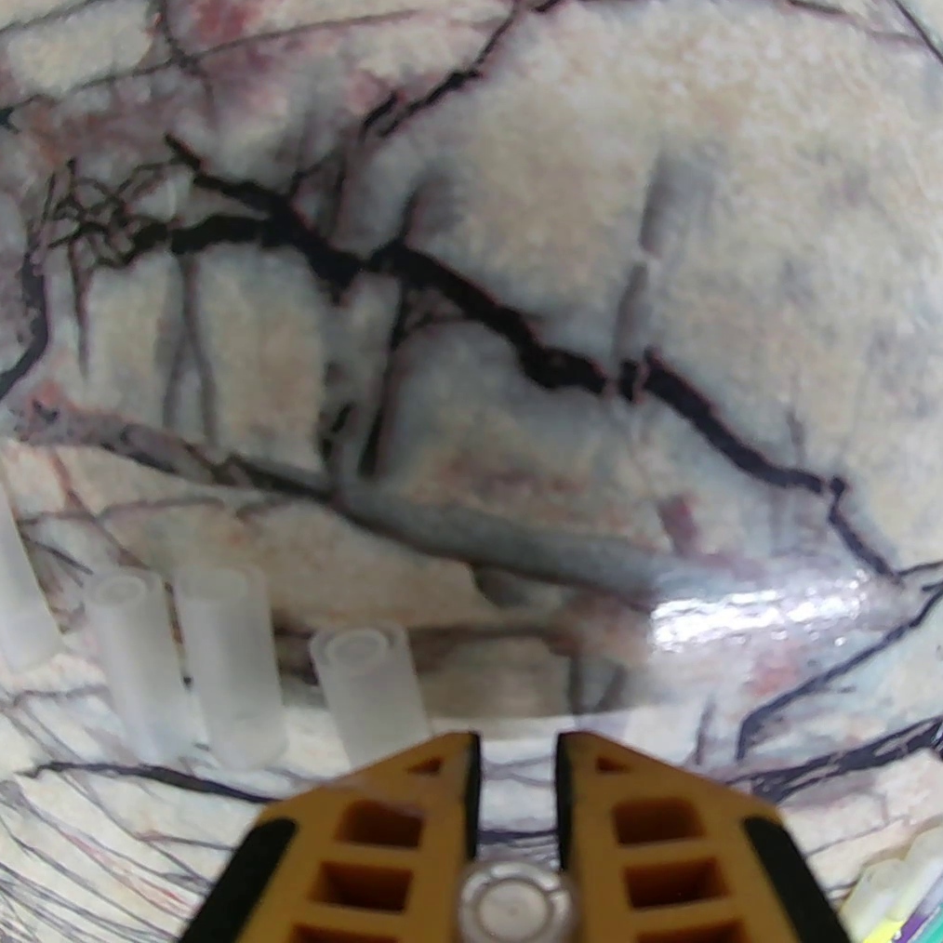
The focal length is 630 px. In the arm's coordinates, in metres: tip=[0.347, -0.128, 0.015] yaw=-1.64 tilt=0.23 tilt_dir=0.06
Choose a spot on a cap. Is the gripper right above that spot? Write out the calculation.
Cap: at (512, 901)
Where the gripper would land: (487, 706)
Error right in the picture ≈ 0.004 m
Error up in the picture ≈ 0.010 m (measured parallel to the ground, though from here the point appears below the landing spot)
Picture right, in the arm's axes = (cos(yaw), sin(yaw)) = (cos(-1.64), sin(-1.64)) = (-0.069, -0.998)
Picture up, in the arm's axes = (-sin(yaw), cos(yaw)) = (0.998, -0.069)
Move = error right × picture right + error up × picture up = 0.004 × (-0.069, -0.998) + 0.010 × (0.998, -0.069) = (0.010, -0.005) m
New position = tip + move = (0.347, -0.128) + (0.010, -0.005) = (0.357, -0.133) m
Distance to move = √(0.010² + (-0.005)²) = 0.011 m
Lined up (within 0.02 m)? 0.011 < 0.02, so yes
